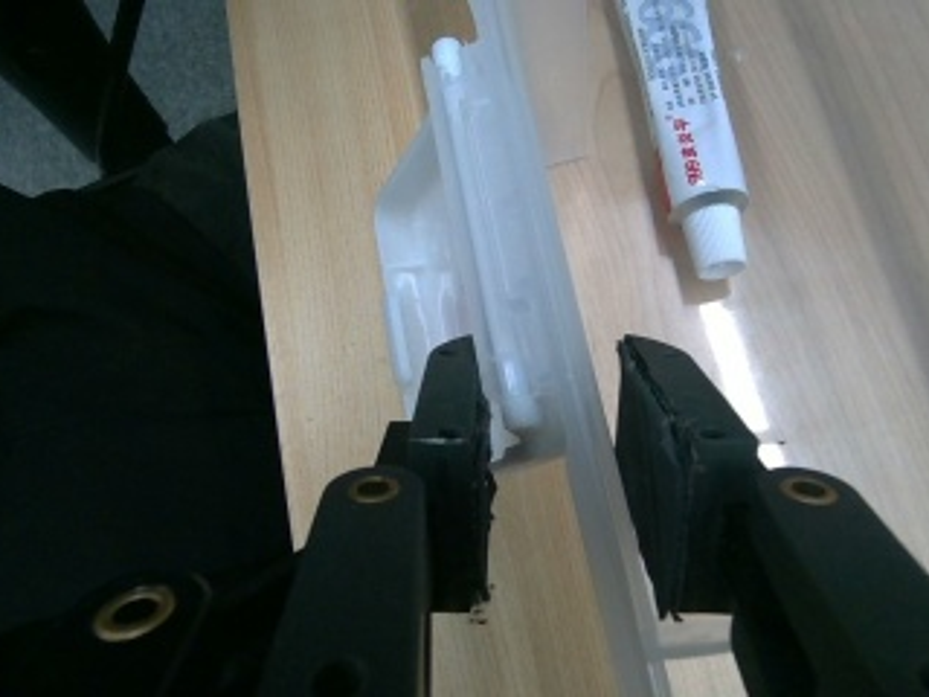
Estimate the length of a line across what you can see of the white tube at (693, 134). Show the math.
Physical size ~ 2.0 cm
Opposite edges: (656, 143), (730, 127)
Apparent size = sqrt((730 - 656)**2 + (143 - 127)**2) = 76 px
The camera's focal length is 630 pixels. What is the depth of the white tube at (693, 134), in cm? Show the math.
Depth = focal length * physical size / apparent size = 630 * 2.0 / 76 = 16.6 cm
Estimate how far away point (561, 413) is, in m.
0.076
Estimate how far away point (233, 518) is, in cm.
21.6
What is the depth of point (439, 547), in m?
0.076
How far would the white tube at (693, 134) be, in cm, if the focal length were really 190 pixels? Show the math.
Depth = focal length * physical size / apparent size = 190 * 2.0 / 76 = 5.0 cm
